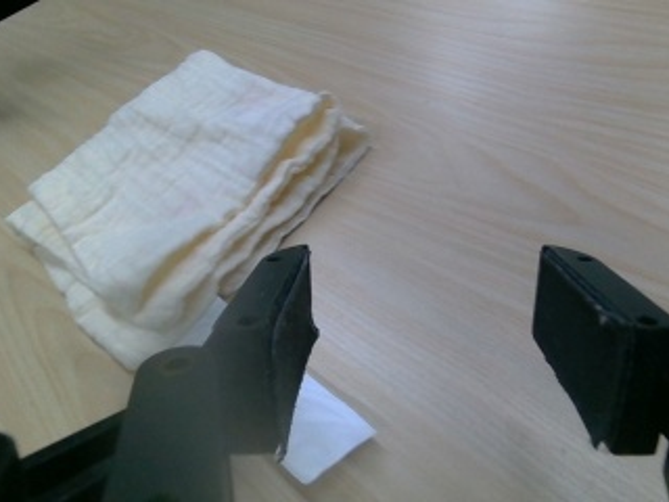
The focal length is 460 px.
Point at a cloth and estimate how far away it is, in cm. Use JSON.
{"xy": [176, 197], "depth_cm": 21.6}
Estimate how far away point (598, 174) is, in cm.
20.0
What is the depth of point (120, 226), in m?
0.210
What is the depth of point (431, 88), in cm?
26.0
